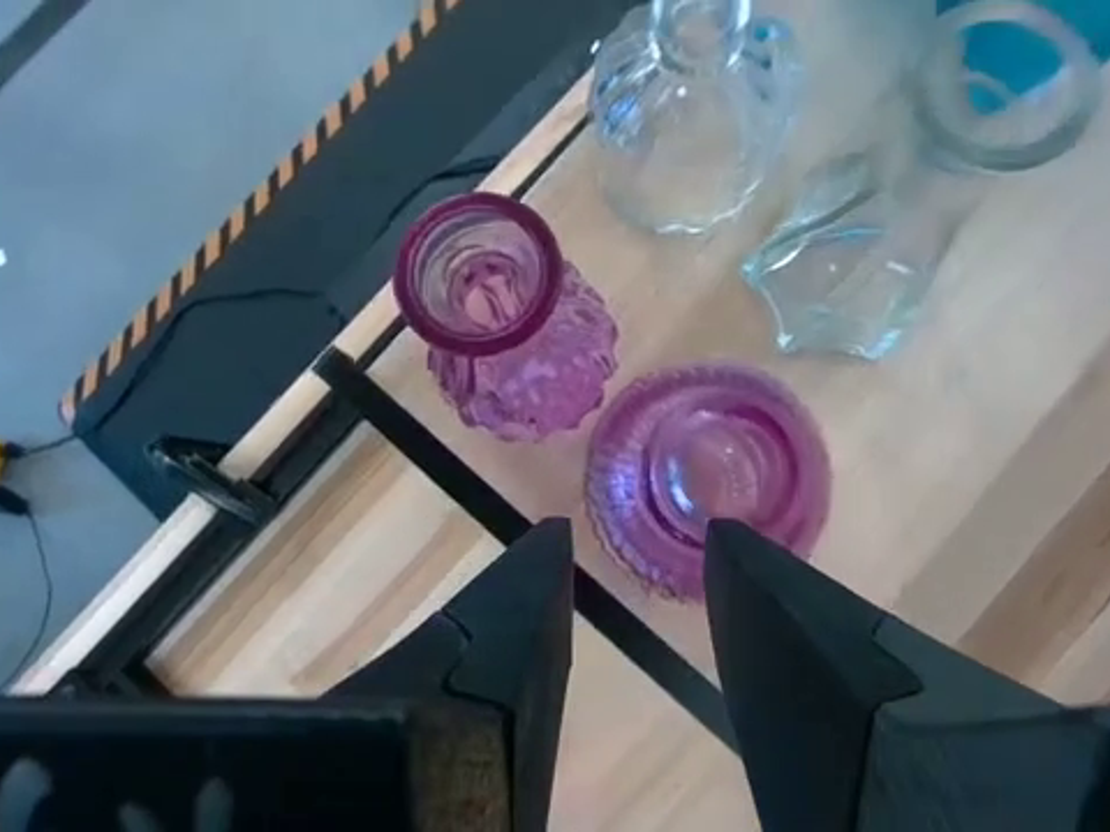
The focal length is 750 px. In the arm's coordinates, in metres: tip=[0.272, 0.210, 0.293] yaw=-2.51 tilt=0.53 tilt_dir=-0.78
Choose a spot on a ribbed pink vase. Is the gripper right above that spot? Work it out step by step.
Ribbed pink vase: at (479, 313)
Going straight down, the gripper lands at: (652, 554)
Gap right in the image ≈ -0.036 m
Gap up in the image ≈ 0.052 m
Image right, in the arm's axes = (cos(yaw), sin(yaw)) = (cos(-2.51), sin(-2.51)) = (-0.807, -0.590)
Image up, in the arm's axes = (-sin(yaw), cos(yaw)) = (0.590, -0.807)
Move = gap right · image right + gap up · image up = -0.036 · (-0.807, -0.590) + 0.052 · (0.590, -0.807) = (0.060, -0.021) m
New position = tip + move = (0.272, 0.210) + (0.060, -0.021) = (0.332, 0.189) m
Length of the move = √(0.060² + (-0.021)²) = 0.064 m
Lined up (within 0.02 m)? 0.064 ≥ 0.02, so no
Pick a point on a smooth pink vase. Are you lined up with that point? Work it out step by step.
Smooth pink vase: at (711, 472)
Going straight down, the gripper lands at: (652, 554)
Gap right in the image ≈ 0.012 m
Gap up in the image ≈ 0.016 m
Image right, in the arm's axes = (cos(yaw), sin(yaw)) = (cos(-2.51), sin(-2.51)) = (-0.807, -0.590)
Image up, in the arm's axes = (-sin(yaw), cos(yaw)) = (0.590, -0.807)
Move = gap right · image right + gap up · image up = 0.012 · (-0.807, -0.590) + 0.016 · (0.590, -0.807) = (0.000, -0.020) m
New position = tip + move = (0.272, 0.210) + (0.000, -0.020) = (0.272, 0.190) m
Length of the move = √(0.000² + (-0.020)²) = 0.02000 m
Lined up (within 0.02 m)? 0.02000 ≥ 0.02, so no
